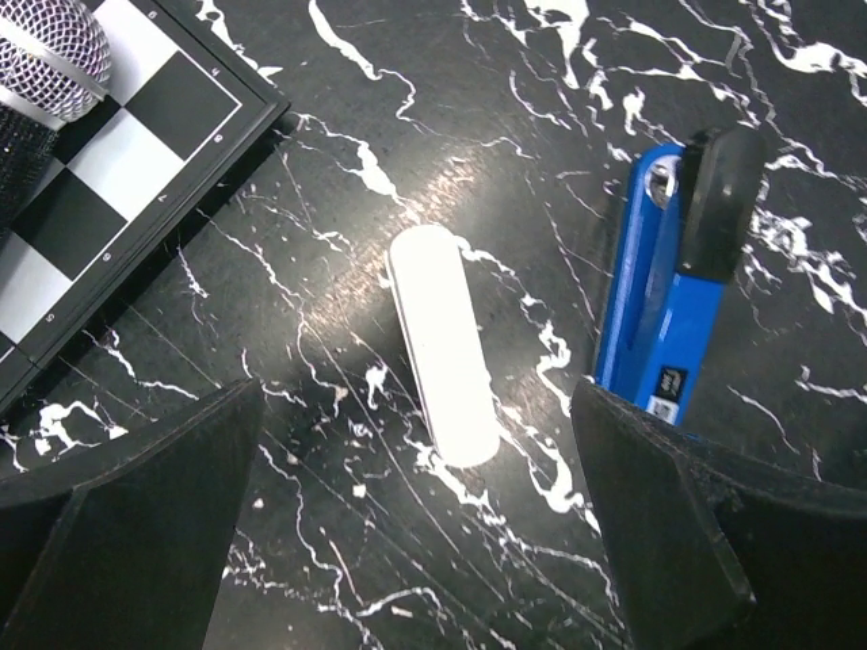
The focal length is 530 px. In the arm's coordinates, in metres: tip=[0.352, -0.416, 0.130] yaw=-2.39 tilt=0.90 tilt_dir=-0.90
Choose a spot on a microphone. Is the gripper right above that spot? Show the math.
Microphone: pixel (41, 54)
Where the gripper would land: (395, 371)
Gap right in the picture ≈ -0.128 m
Gap up in the picture ≈ 0.113 m
Picture right, in the arm's axes = (cos(yaw), sin(yaw)) = (cos(-2.39), sin(-2.39)) = (-0.731, -0.683)
Picture up, in the arm's axes = (-sin(yaw), cos(yaw)) = (0.683, -0.731)
Move = gap right · picture right + gap up · picture up = -0.128 · (-0.731, -0.683) + 0.113 · (0.683, -0.731) = (0.171, 0.005) m
New position = tip + move = (0.352, -0.416) + (0.171, 0.005) = (0.523, -0.411) m
Distance to move = √(0.171² + 0.005²) = 0.171 m
Lined up (within 0.02 m)? 0.171 ≥ 0.02, so no
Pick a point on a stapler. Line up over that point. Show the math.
Stapler: pixel (663, 322)
Where the gripper would land: (395, 371)
Gap right in the picture ≈ 0.111 m
Gap up in the picture ≈ 0.024 m
Picture right, in the arm's axes = (cos(yaw), sin(yaw)) = (cos(-2.39), sin(-2.39)) = (-0.731, -0.683)
Picture up, in the arm's axes = (-sin(yaw), cos(yaw)) = (0.683, -0.731)
Move = gap right · picture right + gap up · picture up = 0.111 · (-0.731, -0.683) + 0.024 · (0.683, -0.731) = (-0.065, -0.093) m
New position = tip + move = (0.352, -0.416) + (-0.065, -0.093) = (0.287, -0.509) m
Distance to move = √((-0.065)² + (-0.093)²) = 0.113 m
Already lined up (within 0.02 m)? 0.113 ≥ 0.02, so no
